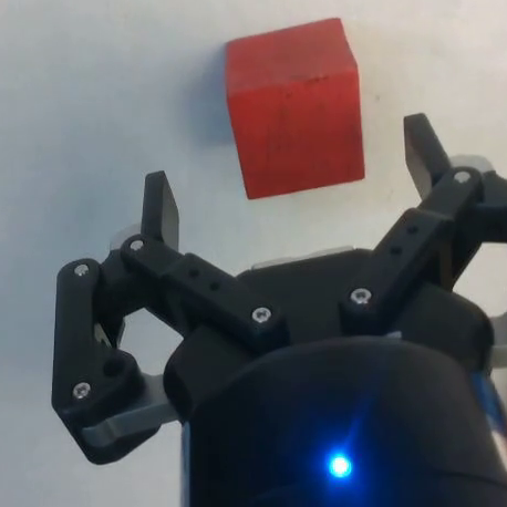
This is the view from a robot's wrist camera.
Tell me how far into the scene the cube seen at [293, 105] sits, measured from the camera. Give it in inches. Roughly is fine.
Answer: Around 10 in.
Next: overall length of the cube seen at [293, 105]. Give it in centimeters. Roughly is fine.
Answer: Around 7 cm.
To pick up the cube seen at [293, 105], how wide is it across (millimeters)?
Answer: Around 48 mm.
